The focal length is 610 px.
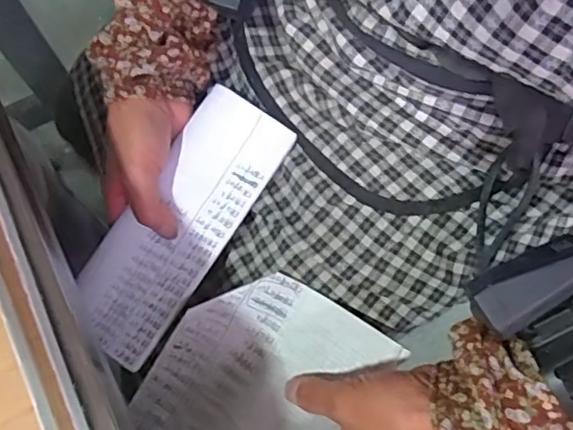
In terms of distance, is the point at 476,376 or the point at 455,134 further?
the point at 455,134

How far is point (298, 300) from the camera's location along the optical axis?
44.1 cm

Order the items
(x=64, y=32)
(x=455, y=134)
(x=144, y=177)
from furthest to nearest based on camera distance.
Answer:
(x=64, y=32), (x=144, y=177), (x=455, y=134)

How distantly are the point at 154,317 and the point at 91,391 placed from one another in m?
0.16

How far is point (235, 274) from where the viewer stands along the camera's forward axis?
1.521ft

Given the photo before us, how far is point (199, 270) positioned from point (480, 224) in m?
0.20

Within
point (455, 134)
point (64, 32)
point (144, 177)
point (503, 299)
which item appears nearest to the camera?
point (503, 299)

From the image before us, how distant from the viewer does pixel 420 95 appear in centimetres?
37.4

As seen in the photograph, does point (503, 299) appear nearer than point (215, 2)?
Yes

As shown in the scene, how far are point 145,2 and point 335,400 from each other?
289 mm

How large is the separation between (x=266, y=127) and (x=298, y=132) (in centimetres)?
2.4

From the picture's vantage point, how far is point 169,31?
424 millimetres

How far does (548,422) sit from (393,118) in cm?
20.2

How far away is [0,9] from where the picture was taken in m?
0.70

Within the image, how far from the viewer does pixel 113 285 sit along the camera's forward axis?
45.2cm

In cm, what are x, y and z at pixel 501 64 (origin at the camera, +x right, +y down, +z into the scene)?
(9.4, -6.6, 26.5)

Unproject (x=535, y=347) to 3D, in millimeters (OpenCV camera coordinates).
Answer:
(138, 73, 335)

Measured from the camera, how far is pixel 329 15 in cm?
38.7

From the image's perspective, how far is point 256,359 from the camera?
0.45m

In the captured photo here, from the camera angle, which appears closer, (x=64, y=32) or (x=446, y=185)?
(x=446, y=185)

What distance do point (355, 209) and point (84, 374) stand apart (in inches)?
8.33

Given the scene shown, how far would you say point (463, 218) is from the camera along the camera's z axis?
407 millimetres

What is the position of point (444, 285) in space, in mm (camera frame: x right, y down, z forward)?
(110, 49, 423)
